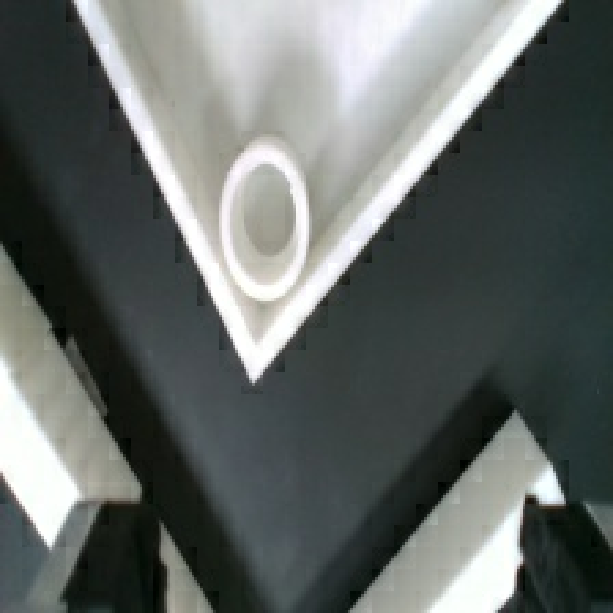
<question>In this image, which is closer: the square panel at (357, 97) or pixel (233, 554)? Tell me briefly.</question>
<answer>That would be the square panel at (357, 97).</answer>
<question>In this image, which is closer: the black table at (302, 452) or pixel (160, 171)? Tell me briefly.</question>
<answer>That would be pixel (160, 171).</answer>
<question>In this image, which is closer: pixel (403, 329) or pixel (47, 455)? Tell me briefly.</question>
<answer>That would be pixel (47, 455).</answer>
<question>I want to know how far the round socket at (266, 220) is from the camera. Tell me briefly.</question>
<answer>It's roughly 0.194 m from the lens.</answer>
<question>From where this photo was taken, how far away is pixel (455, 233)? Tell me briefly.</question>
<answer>Close to 0.201 m.</answer>
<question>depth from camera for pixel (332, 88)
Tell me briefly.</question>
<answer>0.191 m from the camera.</answer>
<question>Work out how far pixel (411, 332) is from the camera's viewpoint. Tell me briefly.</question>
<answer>Approximately 0.207 m.</answer>
